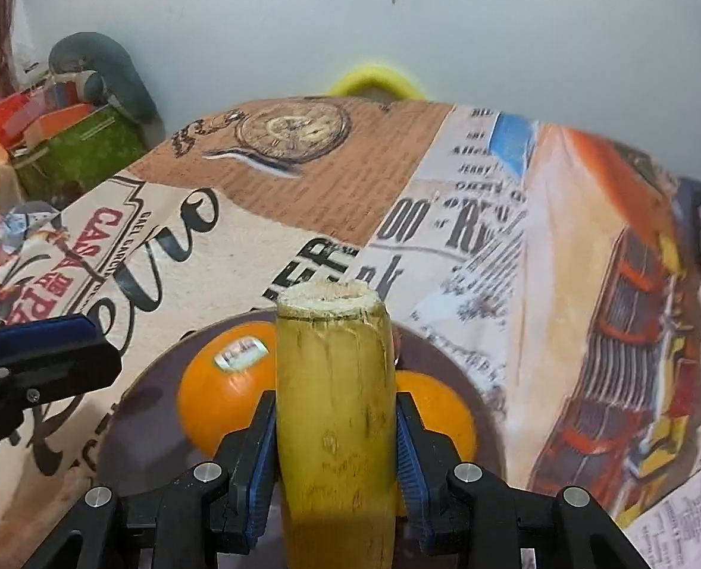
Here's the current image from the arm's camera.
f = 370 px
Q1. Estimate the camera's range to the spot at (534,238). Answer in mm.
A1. about 251 millimetres

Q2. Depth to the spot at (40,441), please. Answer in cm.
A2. about 15.9 centimetres

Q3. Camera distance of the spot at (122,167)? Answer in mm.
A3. about 1244 millimetres

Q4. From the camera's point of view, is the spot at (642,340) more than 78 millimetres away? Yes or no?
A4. yes

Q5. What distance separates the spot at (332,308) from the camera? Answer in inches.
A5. about 3.5 inches

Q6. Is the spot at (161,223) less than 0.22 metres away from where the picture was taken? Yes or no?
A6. no

